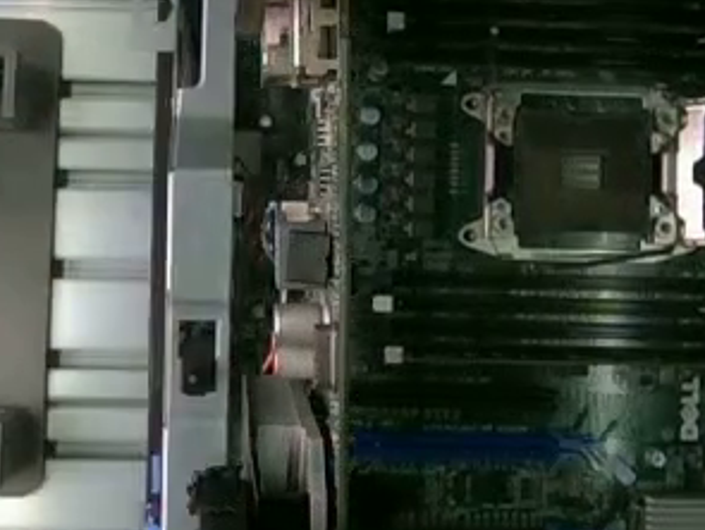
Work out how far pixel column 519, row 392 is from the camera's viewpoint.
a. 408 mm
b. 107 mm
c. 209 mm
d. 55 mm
a. 408 mm
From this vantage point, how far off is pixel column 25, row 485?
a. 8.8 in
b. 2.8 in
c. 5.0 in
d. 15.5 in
d. 15.5 in
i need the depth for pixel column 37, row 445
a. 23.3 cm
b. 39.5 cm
b. 39.5 cm
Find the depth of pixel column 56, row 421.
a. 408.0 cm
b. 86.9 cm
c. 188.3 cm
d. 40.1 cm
d. 40.1 cm
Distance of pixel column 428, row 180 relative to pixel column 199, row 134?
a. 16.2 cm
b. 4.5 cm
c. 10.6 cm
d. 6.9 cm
a. 16.2 cm
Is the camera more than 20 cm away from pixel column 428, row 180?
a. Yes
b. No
a. Yes
